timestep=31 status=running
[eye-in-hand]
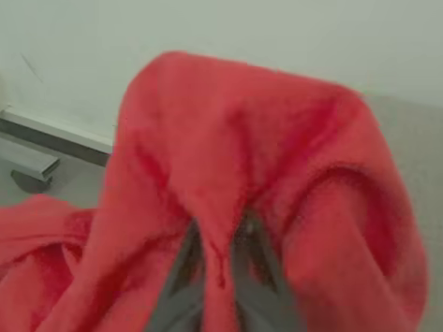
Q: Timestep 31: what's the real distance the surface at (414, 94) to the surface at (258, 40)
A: 18.3 centimetres.
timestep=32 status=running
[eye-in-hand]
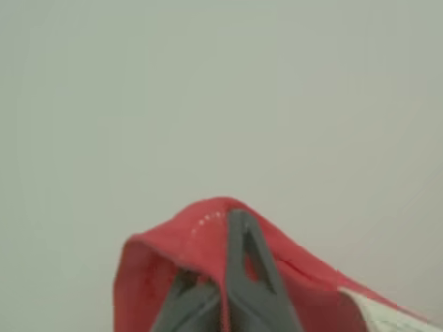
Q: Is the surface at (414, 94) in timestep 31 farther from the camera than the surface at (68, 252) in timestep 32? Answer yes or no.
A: Yes.
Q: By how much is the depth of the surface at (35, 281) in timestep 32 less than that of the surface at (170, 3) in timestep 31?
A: 34.2 centimetres.
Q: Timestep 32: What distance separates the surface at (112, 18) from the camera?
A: 35.3 centimetres.
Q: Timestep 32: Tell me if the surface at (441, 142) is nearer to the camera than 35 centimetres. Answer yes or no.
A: No.
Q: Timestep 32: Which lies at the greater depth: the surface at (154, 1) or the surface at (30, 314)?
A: The surface at (154, 1).
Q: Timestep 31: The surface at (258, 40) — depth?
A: 54.0 centimetres.
